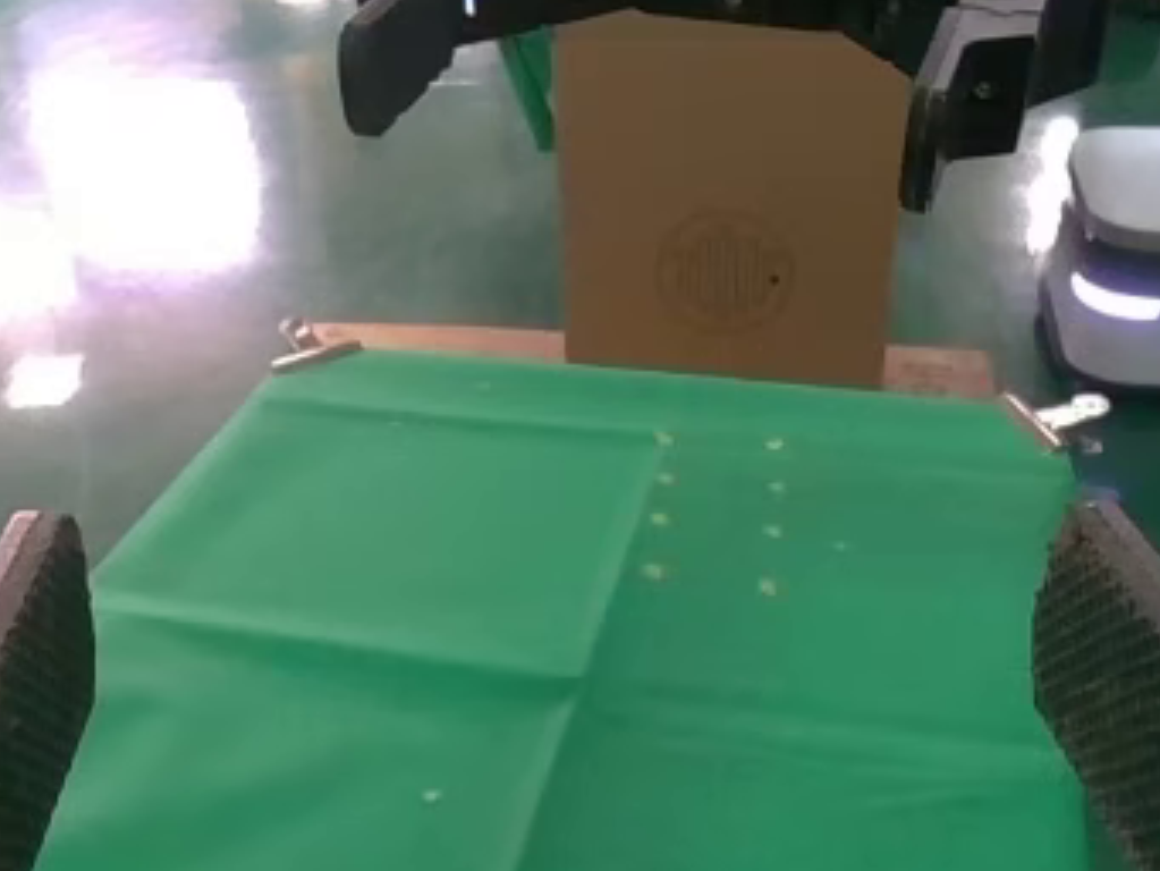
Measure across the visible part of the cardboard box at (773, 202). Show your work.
Real size ≈ 37.2 cm
Endpoints: (561, 185), (900, 213)
Size in pixels = √((900 − 561)² + (213 − 185)²) = 340 px
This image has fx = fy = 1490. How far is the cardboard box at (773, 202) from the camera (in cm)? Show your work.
Distance from the camera = focal length × real size ÷ size in pixels = 1490 × 37.2 ÷ 340 = 163.0 cm
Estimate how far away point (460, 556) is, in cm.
91.0
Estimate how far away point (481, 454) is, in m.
1.002
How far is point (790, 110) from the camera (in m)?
1.566
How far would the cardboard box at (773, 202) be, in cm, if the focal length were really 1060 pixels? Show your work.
Distance from the camera = focal length × real size ÷ size in pixels = 1060 × 37.2 ÷ 340 = 116.0 cm
